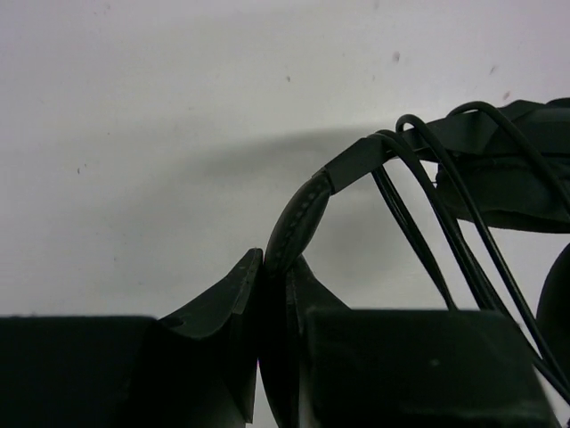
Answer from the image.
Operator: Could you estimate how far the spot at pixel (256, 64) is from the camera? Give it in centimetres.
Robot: 30.6 cm from the camera.
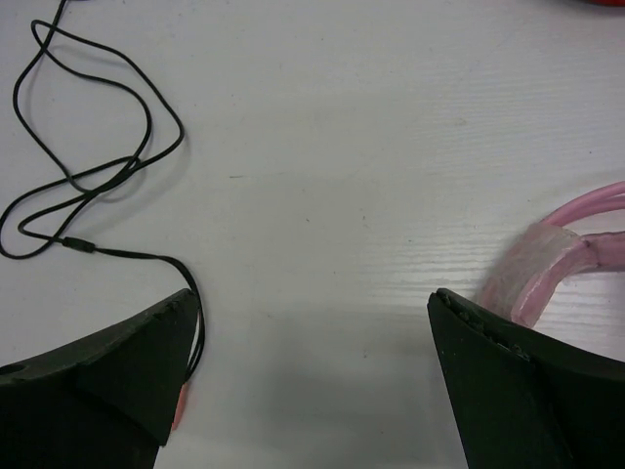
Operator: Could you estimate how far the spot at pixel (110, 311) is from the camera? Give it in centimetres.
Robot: 27.2 cm from the camera.
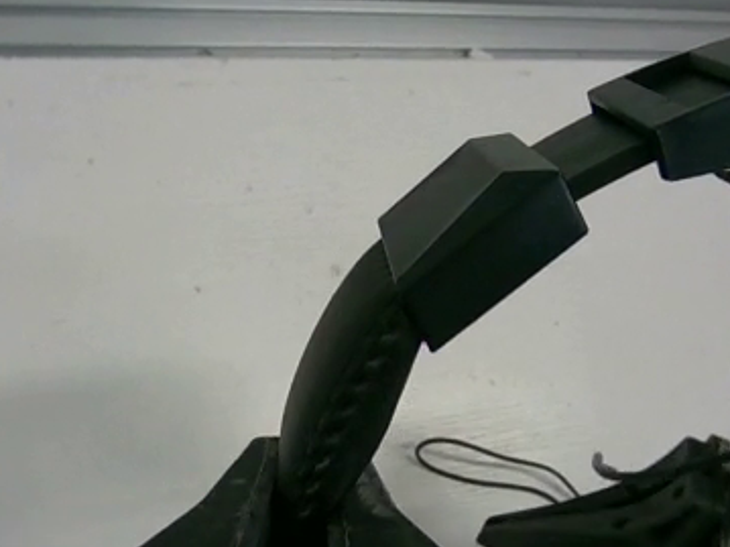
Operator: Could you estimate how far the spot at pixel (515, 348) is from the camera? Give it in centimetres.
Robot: 58.6 cm from the camera.
